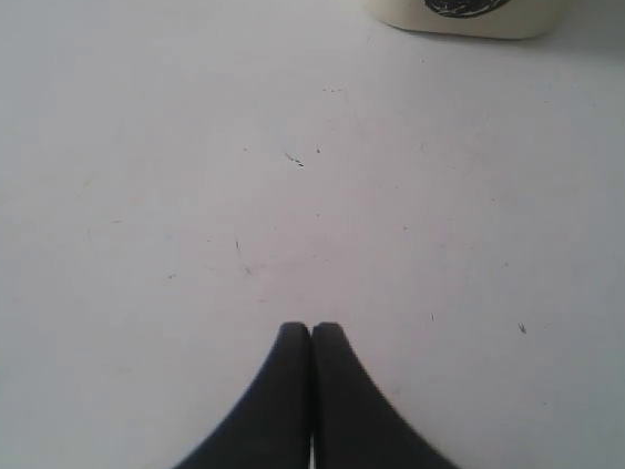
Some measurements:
the spot at pixel (444, 410) z-depth (millimeters):
224
depth to the spot at pixel (86, 167) (millimeters):
295
far object the spot at pixel (24, 57) vs the spot at pixel (2, 398):
spot at pixel (24, 57)
distance from camera to the spot at pixel (241, 263) (millimeters):
262
line length the spot at pixel (623, 195) to the spot at pixel (241, 263) (millimeters):
218
viewer distance to the spot at pixel (623, 195) (millimeters):
313
estimated depth of the spot at pixel (160, 282) (millimeters):
252
